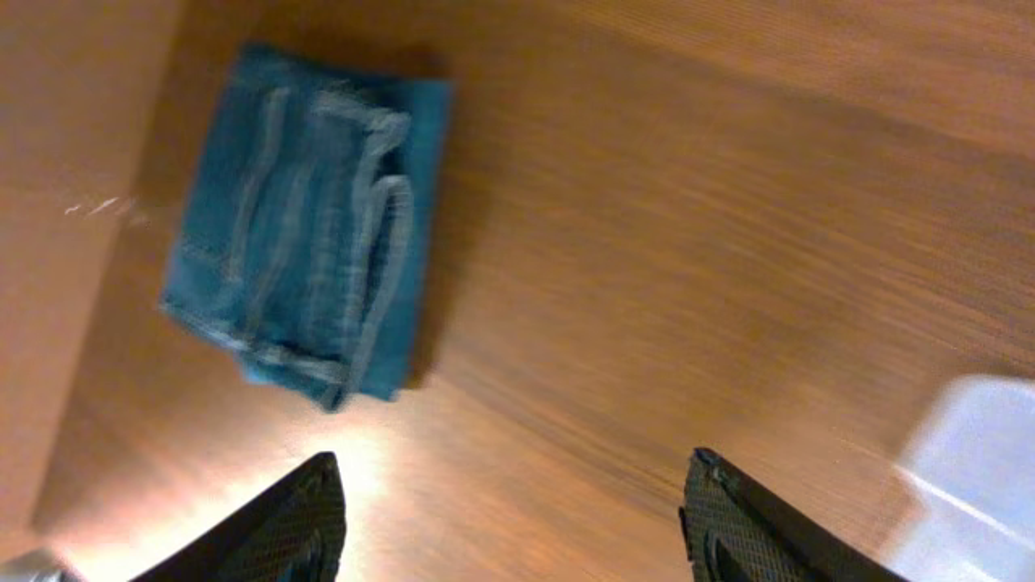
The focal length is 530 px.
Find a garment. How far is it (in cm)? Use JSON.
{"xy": [299, 257], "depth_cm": 36.9}
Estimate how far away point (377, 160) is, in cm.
32.4
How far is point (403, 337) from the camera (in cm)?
37.6
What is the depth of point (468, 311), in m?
0.38
